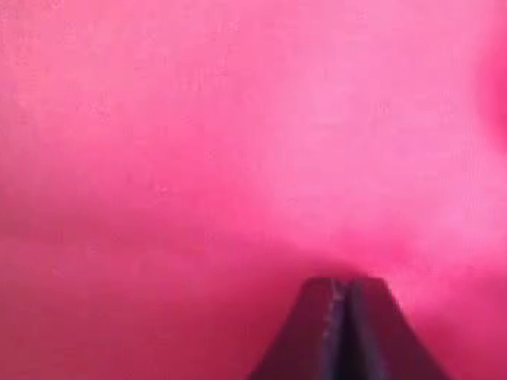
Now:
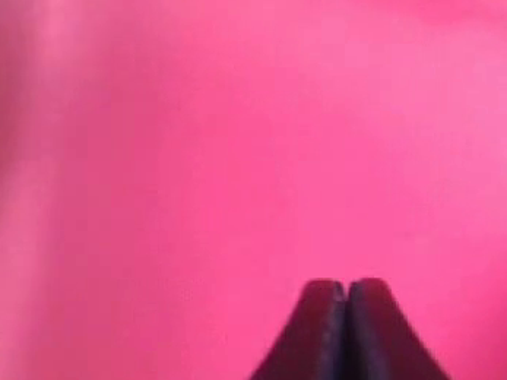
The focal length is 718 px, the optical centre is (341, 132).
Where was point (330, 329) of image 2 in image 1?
on the gripper
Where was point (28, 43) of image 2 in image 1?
out of view
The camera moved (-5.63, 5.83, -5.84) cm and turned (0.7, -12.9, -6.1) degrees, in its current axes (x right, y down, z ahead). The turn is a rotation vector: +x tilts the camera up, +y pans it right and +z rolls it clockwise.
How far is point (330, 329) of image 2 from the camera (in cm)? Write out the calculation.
Same point in image 1: it moves with the camera, so can't triangulate
Depth by eye ~ 9.7 cm
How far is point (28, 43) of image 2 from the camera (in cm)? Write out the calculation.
Same point in image 1: out of view, so can't triangulate
Depth by eye ~ 21.3 cm
